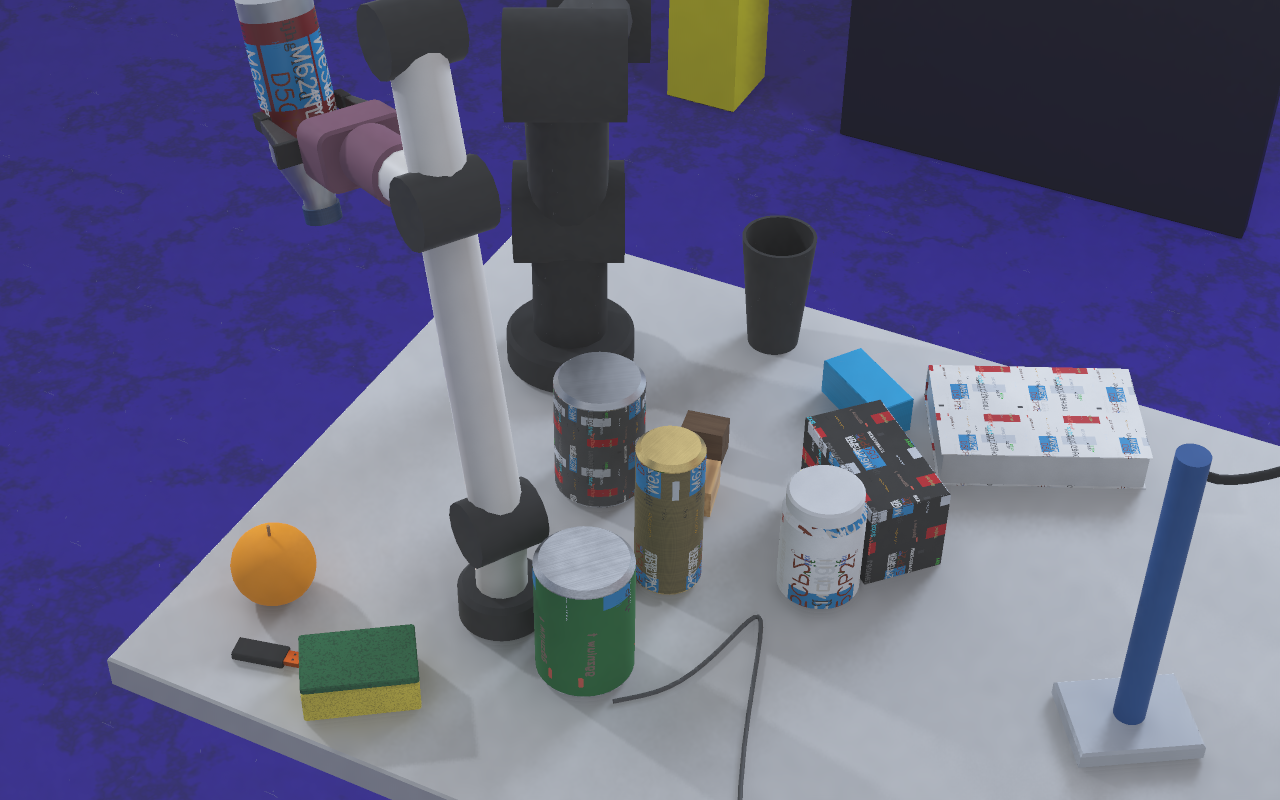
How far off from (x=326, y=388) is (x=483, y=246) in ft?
1.375

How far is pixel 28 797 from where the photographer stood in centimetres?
231.3

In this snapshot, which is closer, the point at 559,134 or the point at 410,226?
the point at 410,226

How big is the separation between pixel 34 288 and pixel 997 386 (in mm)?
1873

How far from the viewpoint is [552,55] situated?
145.6 cm

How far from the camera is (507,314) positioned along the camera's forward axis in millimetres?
1818

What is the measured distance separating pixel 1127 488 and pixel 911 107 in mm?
1807

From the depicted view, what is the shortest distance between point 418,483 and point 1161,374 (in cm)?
162.8

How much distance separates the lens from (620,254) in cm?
165.3

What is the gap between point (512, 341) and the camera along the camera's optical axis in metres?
1.733

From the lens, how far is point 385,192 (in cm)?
135.0

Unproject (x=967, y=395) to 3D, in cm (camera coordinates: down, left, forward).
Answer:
(-0.4, -27.8, 168.2)

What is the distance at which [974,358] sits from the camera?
5.828 feet

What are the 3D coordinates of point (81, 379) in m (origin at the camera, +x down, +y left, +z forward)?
(-0.030, 0.819, 2.910)

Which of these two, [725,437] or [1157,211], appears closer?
[725,437]

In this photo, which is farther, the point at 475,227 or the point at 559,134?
the point at 559,134

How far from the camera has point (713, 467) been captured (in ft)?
5.315

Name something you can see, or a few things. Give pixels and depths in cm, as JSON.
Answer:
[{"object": "block", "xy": [710, 432], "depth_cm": 164.4}, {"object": "can", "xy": [669, 509], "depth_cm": 147.9}]
